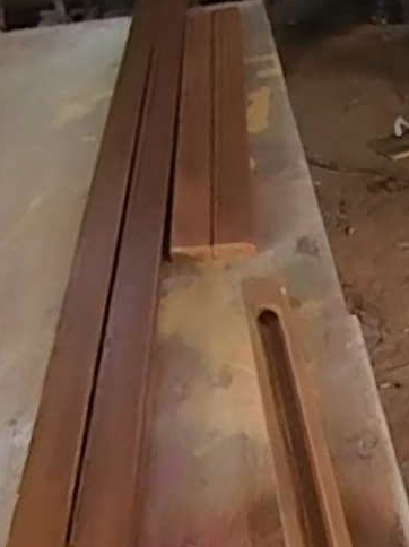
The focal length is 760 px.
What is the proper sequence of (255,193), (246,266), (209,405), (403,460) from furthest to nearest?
(403,460)
(255,193)
(246,266)
(209,405)

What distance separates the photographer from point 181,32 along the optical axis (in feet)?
5.884

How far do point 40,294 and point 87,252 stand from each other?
0.092 m

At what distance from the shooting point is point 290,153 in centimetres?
135.1

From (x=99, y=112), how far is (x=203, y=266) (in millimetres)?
525

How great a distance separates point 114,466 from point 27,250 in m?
0.492

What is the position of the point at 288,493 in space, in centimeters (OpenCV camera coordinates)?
(9.1, 23.9, 80.4)

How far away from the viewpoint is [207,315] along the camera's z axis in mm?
1047

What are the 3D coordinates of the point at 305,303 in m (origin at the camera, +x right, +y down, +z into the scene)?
(0.139, 0.041, 1.036)

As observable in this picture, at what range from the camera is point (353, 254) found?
219.0cm

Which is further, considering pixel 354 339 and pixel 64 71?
pixel 64 71

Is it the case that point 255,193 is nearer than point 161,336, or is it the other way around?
point 161,336

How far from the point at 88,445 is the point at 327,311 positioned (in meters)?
0.361

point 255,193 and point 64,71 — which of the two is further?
point 64,71

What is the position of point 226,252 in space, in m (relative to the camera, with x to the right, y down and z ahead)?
(0.034, -0.030, 1.140)

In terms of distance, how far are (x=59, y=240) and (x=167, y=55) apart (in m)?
0.647

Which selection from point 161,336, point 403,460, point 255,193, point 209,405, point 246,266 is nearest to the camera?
point 209,405

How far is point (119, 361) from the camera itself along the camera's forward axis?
3.214 feet

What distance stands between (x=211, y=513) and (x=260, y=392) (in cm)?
17.0

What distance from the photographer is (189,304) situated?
1071 millimetres

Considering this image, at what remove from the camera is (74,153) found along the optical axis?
143.6 centimetres

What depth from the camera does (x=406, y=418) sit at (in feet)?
5.729

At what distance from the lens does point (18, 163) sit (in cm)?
144.6
